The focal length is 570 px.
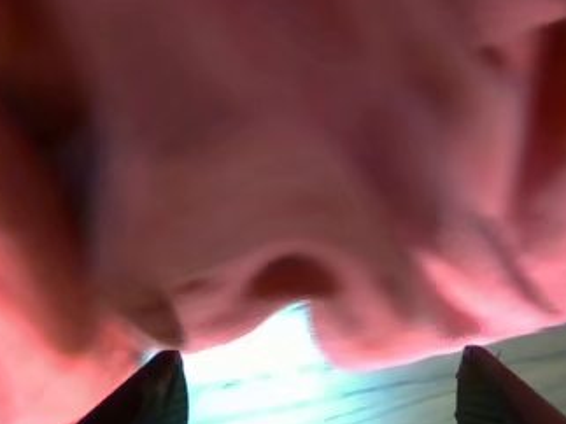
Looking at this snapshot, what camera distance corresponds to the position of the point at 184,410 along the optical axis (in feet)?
0.317

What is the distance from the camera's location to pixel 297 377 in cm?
14.7

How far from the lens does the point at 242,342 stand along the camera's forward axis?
0.140m

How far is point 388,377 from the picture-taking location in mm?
151

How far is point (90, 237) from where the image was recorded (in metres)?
0.111

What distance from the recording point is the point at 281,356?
14.4 centimetres
